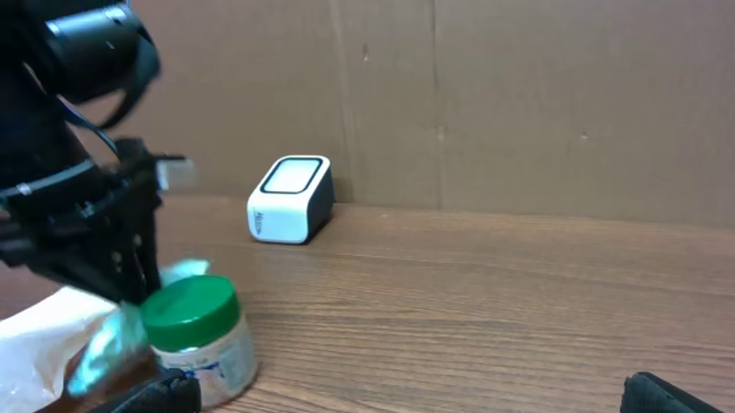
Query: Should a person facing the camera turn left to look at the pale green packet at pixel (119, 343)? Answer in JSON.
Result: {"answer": "no"}
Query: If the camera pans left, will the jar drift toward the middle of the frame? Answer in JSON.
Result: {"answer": "yes"}
